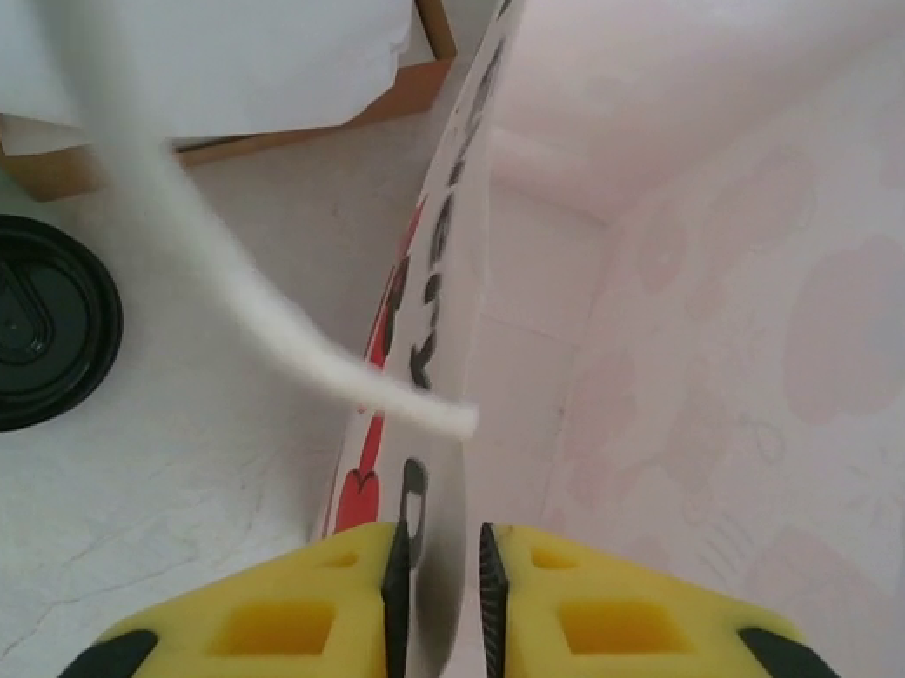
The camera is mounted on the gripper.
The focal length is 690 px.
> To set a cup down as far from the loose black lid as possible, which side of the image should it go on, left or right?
Right.
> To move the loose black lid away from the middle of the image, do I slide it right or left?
Left.
